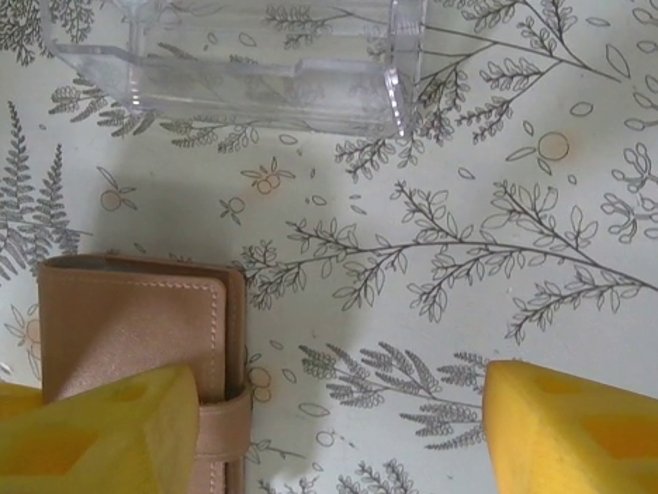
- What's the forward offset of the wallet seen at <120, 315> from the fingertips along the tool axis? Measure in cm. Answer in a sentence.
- Along the tool axis, the wallet seen at <120, 315> sits beyond the tool tip by 8 centimetres.
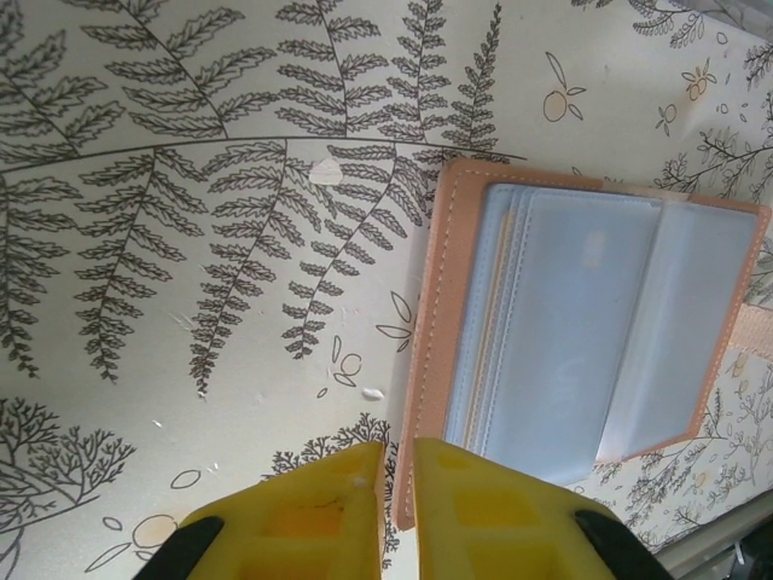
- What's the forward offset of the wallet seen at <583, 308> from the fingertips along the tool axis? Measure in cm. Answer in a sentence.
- Along the tool axis, the wallet seen at <583, 308> sits beyond the tool tip by 5 centimetres.
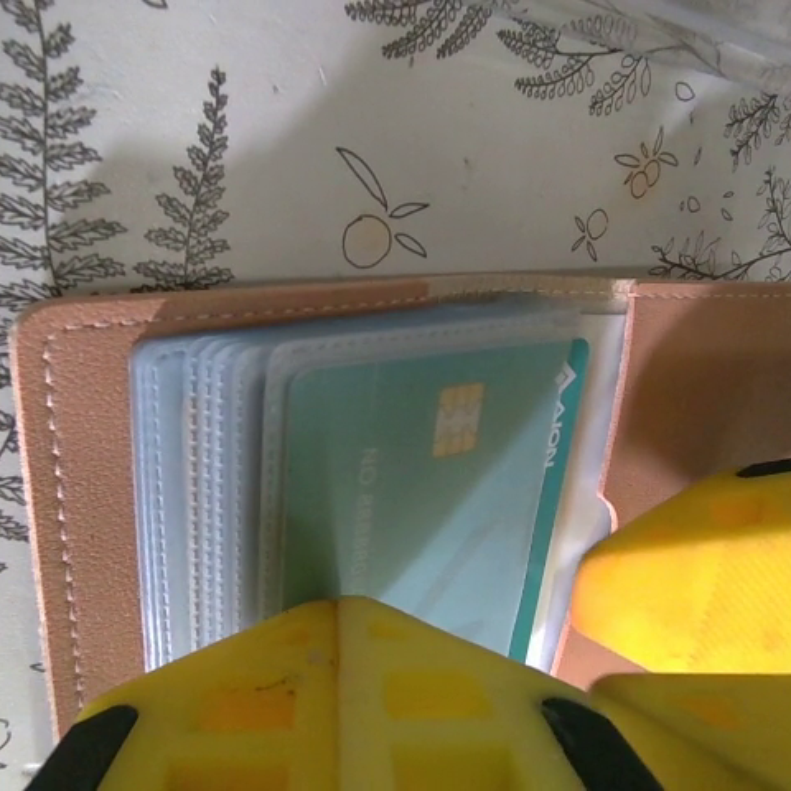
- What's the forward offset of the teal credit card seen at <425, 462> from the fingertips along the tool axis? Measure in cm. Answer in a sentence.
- Along the tool axis, the teal credit card seen at <425, 462> sits beyond the tool tip by 1 centimetre.
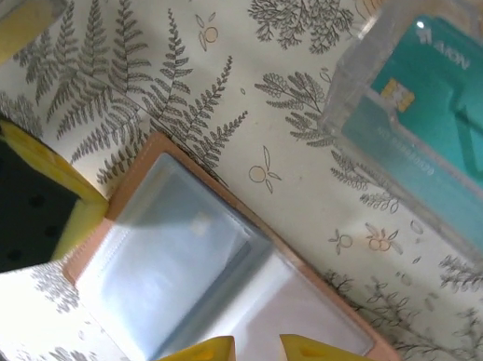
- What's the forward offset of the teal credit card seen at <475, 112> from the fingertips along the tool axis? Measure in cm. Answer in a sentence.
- Along the tool axis, the teal credit card seen at <475, 112> sits beyond the tool tip by 5 centimetres.
